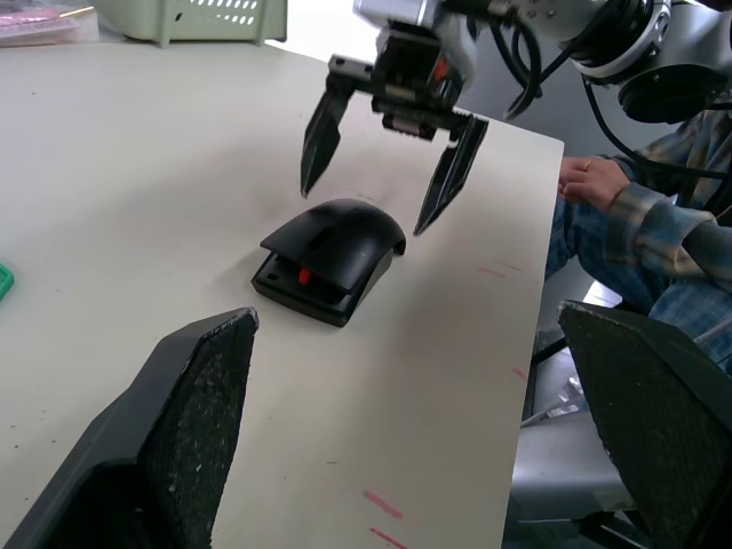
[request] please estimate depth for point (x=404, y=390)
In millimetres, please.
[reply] 206
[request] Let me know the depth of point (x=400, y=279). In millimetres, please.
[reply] 283
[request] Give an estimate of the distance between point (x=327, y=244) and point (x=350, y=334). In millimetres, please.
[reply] 50
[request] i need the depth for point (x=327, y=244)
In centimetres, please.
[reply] 24.3
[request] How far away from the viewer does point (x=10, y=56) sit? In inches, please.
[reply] 18.1
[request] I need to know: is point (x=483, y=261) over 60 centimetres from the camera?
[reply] nope
